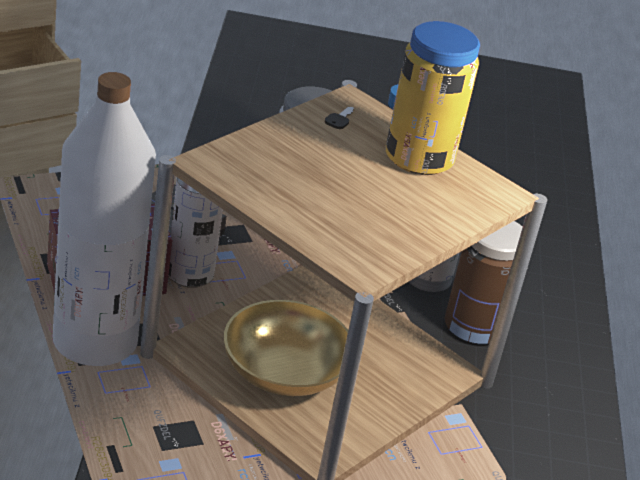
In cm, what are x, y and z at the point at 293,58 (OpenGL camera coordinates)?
(-3.8, 25.7, -203.9)

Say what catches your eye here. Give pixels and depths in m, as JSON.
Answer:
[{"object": "key", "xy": [339, 118], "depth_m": 1.451}, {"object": "jar", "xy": [481, 285], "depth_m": 1.534}]

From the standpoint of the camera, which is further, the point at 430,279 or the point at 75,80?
the point at 75,80

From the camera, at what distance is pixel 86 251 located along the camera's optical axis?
1.382m

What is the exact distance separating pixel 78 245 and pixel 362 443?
0.338 meters

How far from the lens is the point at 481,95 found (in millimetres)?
2034

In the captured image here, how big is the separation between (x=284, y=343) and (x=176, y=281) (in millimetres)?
154

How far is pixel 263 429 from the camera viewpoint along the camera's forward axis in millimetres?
1413

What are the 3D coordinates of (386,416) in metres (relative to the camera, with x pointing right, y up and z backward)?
(0.067, -0.178, -1.454)

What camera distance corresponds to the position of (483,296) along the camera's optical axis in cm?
154.1

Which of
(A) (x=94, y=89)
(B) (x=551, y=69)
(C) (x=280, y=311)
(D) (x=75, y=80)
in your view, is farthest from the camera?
(A) (x=94, y=89)

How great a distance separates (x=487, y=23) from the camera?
4.145 meters

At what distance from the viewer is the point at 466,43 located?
1.334m

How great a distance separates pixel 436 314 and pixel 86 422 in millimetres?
429

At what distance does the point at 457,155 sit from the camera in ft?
4.705

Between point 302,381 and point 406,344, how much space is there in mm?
140

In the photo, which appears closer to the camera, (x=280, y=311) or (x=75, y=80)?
(x=280, y=311)

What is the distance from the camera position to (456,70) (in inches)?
52.20
